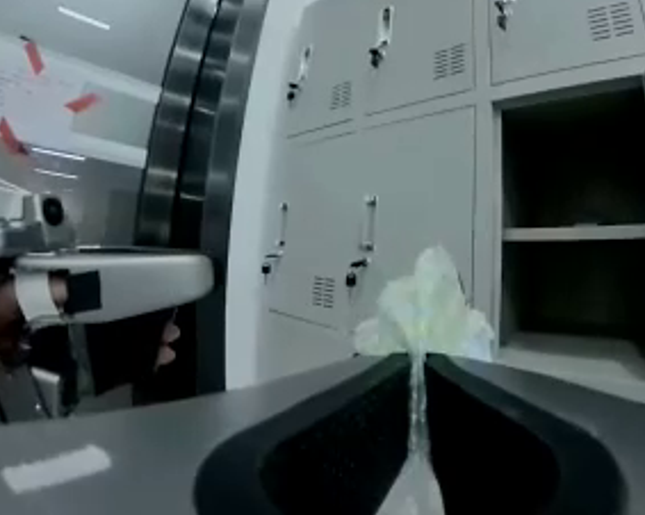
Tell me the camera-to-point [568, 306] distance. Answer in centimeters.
66.1 centimeters
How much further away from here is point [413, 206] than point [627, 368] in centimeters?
21.7 centimeters
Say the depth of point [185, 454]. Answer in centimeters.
6.0 centimeters
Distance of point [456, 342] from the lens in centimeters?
11.5 centimeters
